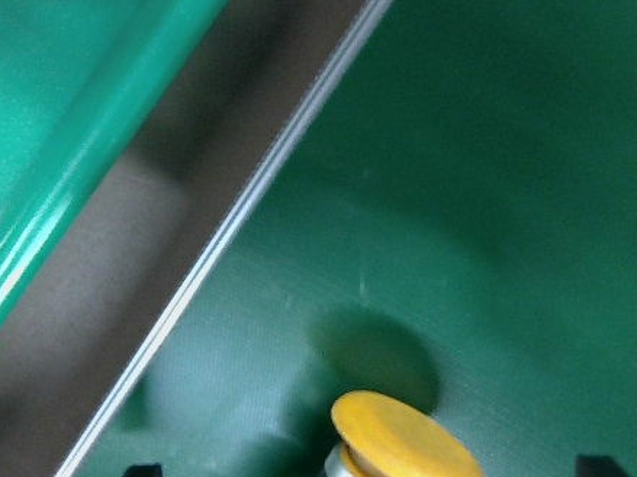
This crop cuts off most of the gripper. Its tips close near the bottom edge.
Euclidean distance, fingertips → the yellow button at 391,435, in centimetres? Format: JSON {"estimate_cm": 1.5}
